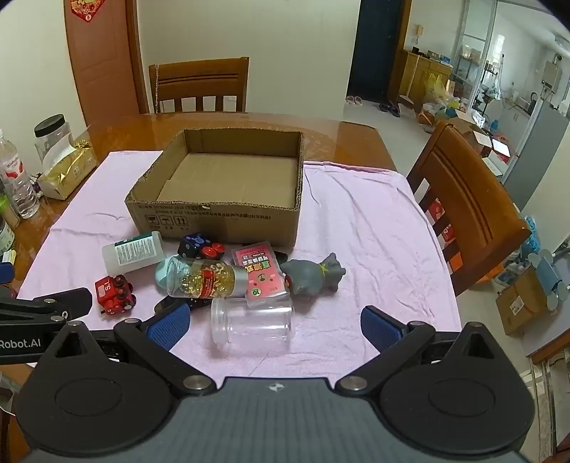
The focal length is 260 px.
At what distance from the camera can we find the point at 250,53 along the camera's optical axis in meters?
1.704

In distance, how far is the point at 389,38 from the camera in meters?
2.699

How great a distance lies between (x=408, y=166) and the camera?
205.1cm

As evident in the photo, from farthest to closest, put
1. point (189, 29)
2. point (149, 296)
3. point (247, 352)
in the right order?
1. point (189, 29)
2. point (149, 296)
3. point (247, 352)

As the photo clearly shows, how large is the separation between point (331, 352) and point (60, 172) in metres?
0.626

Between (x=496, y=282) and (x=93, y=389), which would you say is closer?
(x=93, y=389)

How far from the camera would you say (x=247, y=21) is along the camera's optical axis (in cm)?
148.2

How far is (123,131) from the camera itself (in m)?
0.647

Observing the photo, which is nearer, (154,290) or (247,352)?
(247,352)

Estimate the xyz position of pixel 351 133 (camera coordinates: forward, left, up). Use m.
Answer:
(0.670, -0.210, 0.310)

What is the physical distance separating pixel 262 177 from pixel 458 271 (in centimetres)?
41.5

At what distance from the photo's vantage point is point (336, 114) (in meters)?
2.076

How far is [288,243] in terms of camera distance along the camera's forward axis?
0.379 m

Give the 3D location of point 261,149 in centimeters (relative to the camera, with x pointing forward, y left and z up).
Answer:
(52.7, 3.0, 19.9)

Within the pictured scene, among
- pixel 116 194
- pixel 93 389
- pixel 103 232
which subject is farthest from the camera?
pixel 116 194

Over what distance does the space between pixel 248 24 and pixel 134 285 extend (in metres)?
2.102

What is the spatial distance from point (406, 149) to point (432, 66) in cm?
177.7

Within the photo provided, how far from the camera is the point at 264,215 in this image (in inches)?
13.33

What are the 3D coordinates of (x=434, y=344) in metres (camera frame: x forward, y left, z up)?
(0.076, -0.055, -0.035)

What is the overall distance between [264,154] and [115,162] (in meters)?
0.364

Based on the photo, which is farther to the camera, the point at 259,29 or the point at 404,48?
the point at 404,48

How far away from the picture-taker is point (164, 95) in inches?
33.44

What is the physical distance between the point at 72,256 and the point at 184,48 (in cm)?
212.8
